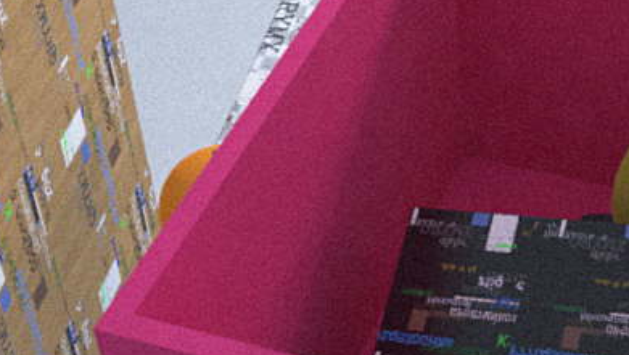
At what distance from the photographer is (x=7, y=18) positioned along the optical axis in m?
1.319

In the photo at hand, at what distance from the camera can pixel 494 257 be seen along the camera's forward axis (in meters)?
0.820

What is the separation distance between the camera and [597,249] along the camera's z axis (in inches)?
31.52

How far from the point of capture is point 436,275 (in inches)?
32.59

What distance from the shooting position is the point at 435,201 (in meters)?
1.013

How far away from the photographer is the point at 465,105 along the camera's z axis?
3.357 feet

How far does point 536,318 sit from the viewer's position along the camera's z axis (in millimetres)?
797
